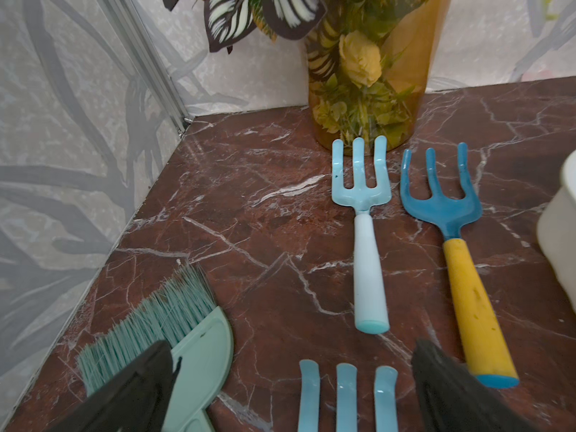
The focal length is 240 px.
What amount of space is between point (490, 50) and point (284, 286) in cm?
44.2

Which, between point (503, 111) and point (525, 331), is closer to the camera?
point (525, 331)

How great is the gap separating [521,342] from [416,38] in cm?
26.8

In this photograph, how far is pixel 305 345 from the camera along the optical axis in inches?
7.91

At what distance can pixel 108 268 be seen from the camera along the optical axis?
11.42 inches

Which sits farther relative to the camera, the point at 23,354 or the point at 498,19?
the point at 498,19

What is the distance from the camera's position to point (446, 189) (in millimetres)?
264

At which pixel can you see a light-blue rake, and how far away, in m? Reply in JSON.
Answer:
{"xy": [347, 396], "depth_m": 0.173}

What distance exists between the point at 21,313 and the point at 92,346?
12.7 cm

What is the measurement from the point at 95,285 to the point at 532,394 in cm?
40.0

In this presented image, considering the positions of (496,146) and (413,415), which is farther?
(496,146)

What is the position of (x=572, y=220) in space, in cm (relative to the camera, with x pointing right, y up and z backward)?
(19.9, -0.3, -16.6)

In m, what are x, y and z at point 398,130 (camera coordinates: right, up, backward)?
(0.140, 0.102, -0.305)

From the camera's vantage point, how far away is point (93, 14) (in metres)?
0.35

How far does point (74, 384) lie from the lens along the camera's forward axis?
0.22 meters

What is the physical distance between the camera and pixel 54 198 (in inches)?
11.99

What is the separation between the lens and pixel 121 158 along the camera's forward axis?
1.285ft

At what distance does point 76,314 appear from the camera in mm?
261
